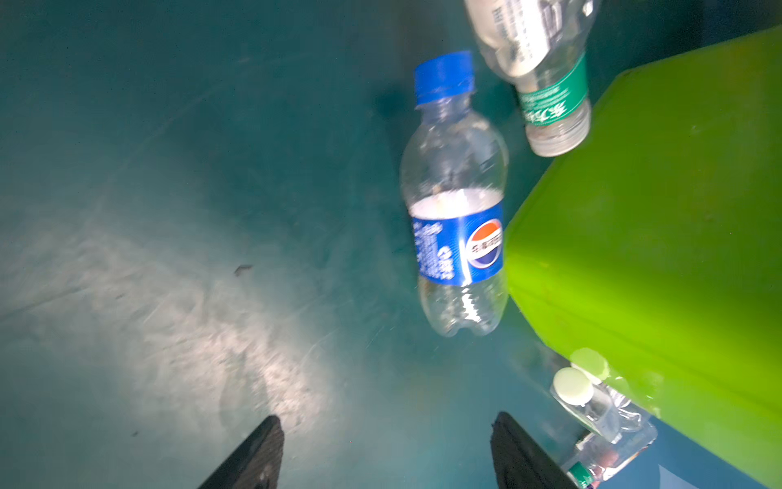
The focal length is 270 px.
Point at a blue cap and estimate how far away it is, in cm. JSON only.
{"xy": [444, 75], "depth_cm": 13.4}
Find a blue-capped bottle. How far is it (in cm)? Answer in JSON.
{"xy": [454, 160], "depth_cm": 14.7}
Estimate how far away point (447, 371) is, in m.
0.273
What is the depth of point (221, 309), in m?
0.159
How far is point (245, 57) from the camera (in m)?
0.131
